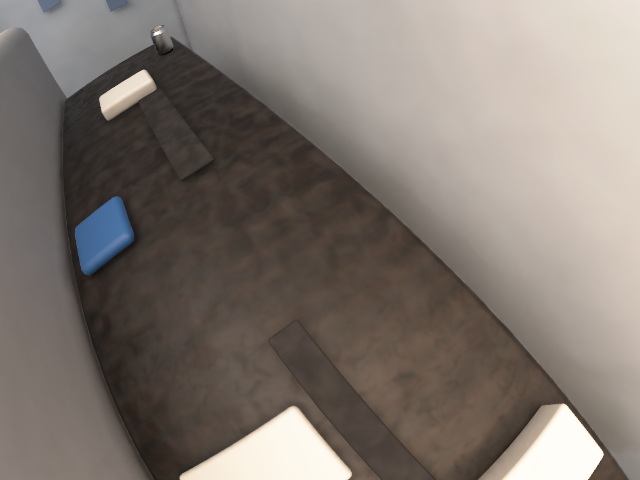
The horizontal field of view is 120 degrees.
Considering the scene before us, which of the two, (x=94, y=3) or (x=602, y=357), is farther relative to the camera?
(x=94, y=3)

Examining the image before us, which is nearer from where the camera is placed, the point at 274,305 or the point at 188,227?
the point at 274,305

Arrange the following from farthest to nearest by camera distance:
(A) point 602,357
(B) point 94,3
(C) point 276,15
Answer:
(B) point 94,3
(C) point 276,15
(A) point 602,357

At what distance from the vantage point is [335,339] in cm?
38.9

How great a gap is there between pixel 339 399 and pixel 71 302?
0.486 m

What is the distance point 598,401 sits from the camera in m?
0.484

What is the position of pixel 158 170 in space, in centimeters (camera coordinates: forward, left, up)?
(57.0, 34.1, 14.7)

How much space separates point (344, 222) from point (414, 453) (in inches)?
13.84

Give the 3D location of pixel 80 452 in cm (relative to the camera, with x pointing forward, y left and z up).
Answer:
(21.9, 28.6, -25.4)

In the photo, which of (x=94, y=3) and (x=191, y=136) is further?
(x=94, y=3)

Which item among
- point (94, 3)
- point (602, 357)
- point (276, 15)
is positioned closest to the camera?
point (602, 357)

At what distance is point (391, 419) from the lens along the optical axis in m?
0.331

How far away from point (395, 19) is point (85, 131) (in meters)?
0.902

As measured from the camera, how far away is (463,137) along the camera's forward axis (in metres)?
0.529

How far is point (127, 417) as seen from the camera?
1.105 ft

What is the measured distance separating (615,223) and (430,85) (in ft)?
1.382

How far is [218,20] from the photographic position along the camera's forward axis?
1081 millimetres

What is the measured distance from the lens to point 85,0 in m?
0.962

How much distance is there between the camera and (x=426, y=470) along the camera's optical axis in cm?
28.6

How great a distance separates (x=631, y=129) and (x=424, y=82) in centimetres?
39.2

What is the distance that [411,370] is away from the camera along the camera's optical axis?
1.183 feet

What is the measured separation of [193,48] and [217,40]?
0.607m

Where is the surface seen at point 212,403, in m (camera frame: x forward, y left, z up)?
(0.352, 0.144, -0.220)
